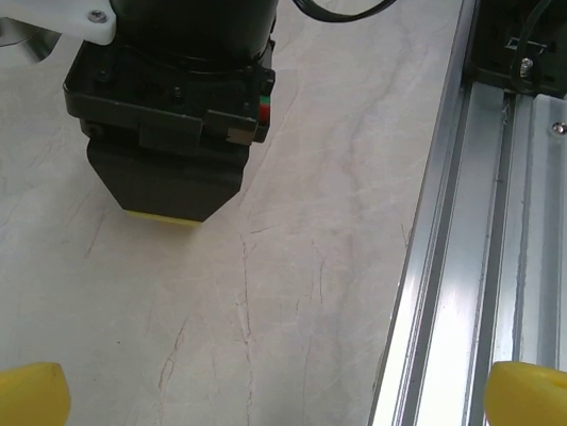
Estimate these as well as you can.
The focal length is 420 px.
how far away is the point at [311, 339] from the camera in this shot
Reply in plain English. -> Its depth is about 197 mm.
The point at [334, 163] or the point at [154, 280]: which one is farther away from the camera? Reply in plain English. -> The point at [334, 163] is further.
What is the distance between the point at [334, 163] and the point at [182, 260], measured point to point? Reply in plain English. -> Just about 105 mm.
